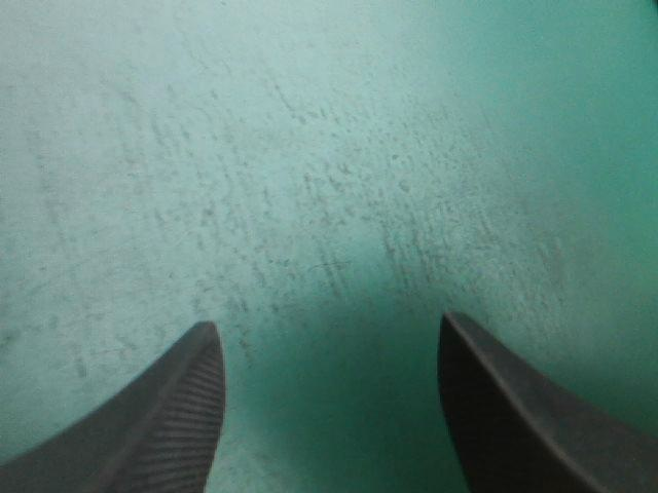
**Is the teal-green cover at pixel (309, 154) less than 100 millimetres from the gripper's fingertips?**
No

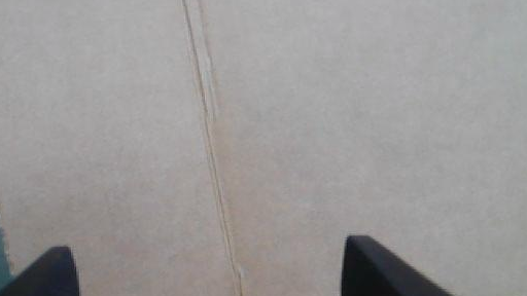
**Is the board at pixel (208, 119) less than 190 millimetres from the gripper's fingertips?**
Yes

